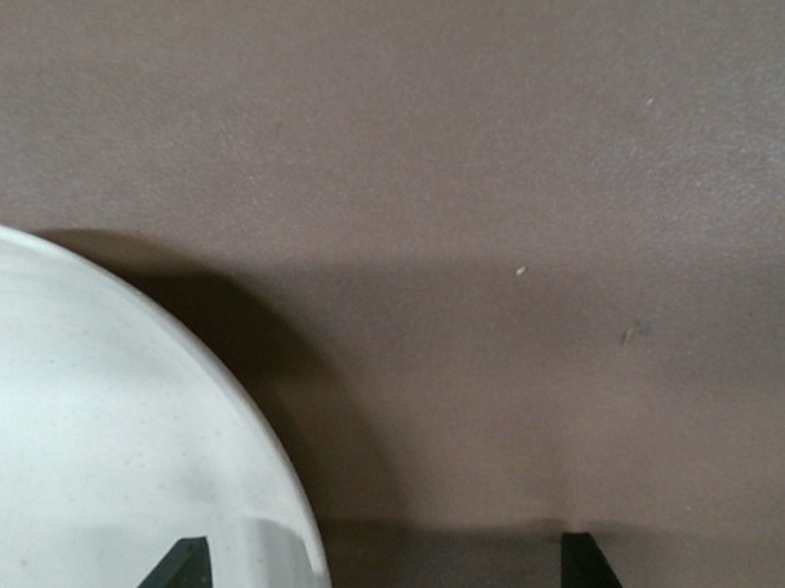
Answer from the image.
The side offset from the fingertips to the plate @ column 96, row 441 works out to 7.6 cm to the left.
